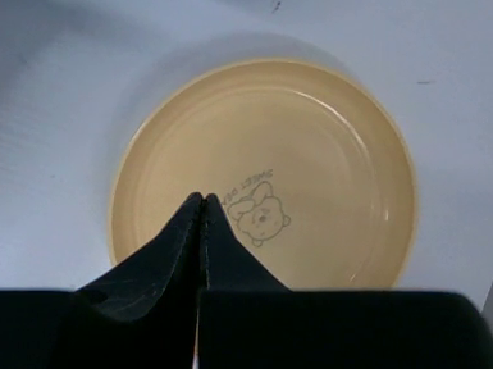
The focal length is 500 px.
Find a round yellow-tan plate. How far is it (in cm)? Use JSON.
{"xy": [304, 159], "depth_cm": 33.0}
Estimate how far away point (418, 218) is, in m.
0.337
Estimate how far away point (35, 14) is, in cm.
29.1
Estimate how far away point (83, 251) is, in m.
0.314
